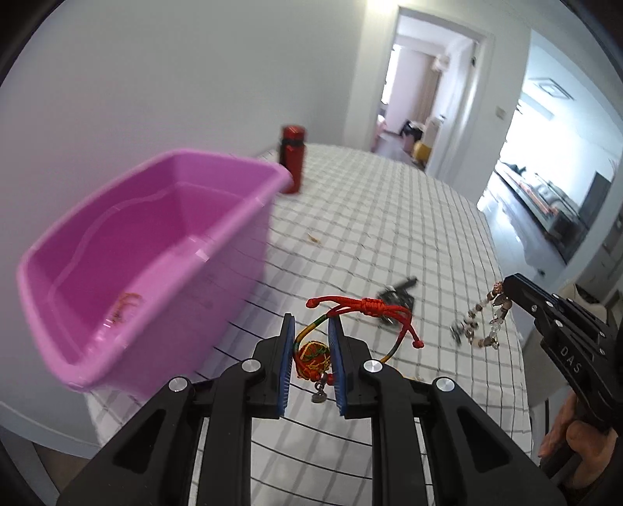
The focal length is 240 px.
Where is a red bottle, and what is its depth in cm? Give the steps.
Location: (293, 158)
Edges: (278, 158), (304, 160)
Size in pixels = √((304 − 278)² + (160 − 158)²) = 26 px
Physical size ≈ 6.5 cm
Distance = focal length × physical size / size in pixels = 240 × 6.5 / 26 = 60.0 cm
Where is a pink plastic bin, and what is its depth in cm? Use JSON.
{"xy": [156, 249], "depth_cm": 38.0}
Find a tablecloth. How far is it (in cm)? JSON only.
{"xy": [389, 218], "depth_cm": 62.0}
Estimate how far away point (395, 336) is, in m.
0.36
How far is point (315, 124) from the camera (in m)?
1.25
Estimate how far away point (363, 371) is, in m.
0.07
